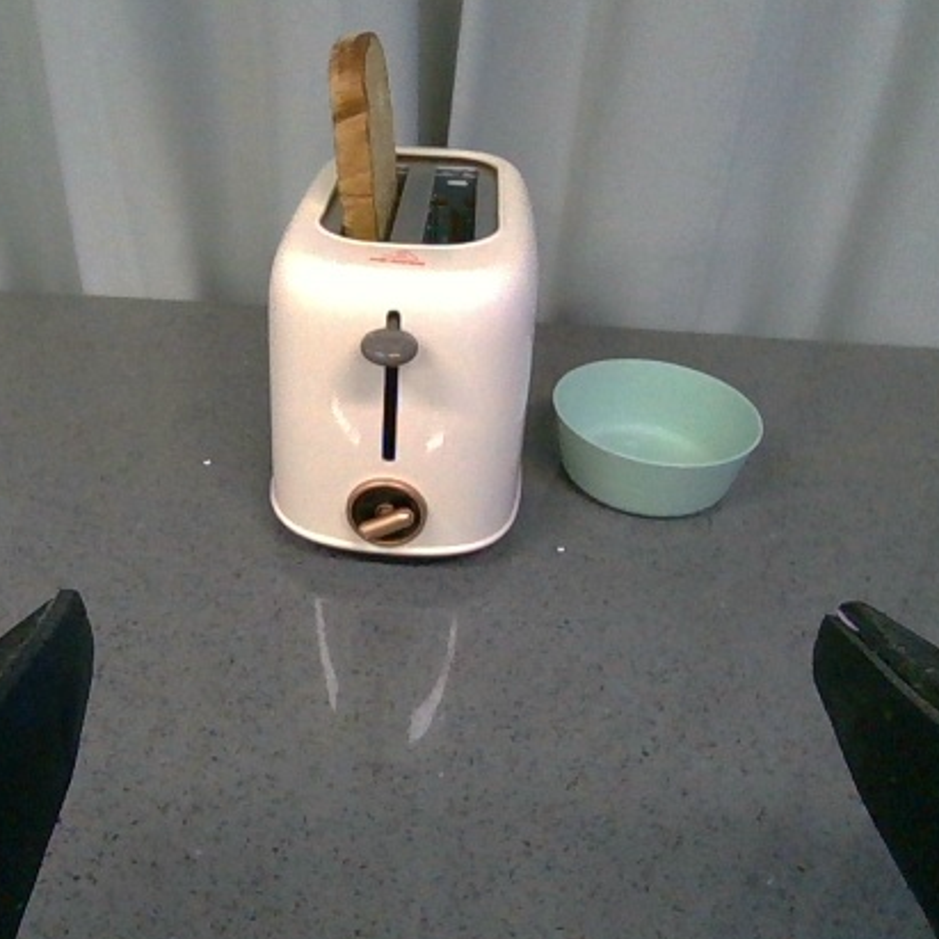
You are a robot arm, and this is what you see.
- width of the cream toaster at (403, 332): 12.1 cm
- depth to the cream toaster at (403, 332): 38.3 cm
